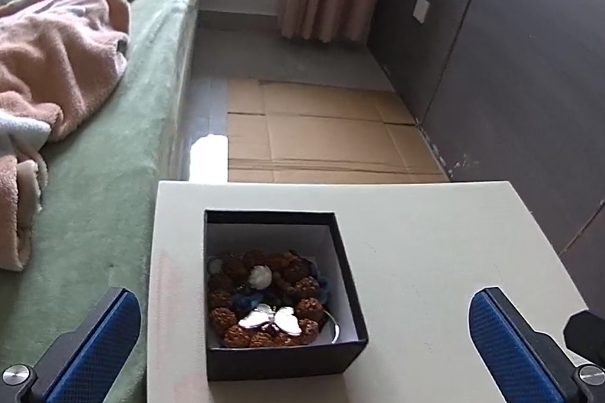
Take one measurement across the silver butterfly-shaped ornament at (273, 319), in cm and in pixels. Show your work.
Physical size ≈ 3.5 cm
Edge pixels: (248, 315), (298, 323)
Size in the image = √((298 - 248)² + (323 - 315)²) = 51 px
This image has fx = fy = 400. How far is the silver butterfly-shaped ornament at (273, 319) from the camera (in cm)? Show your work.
Depth = focal length × physical size / size in the image = 400 × 3.5 / 51 = 27.5 cm
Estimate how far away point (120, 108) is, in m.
0.464
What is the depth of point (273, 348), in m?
0.220
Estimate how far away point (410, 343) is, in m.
0.301
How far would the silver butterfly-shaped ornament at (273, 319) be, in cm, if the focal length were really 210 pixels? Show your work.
Depth = focal length × physical size / size in the image = 210 × 3.5 / 51 = 14.4 cm
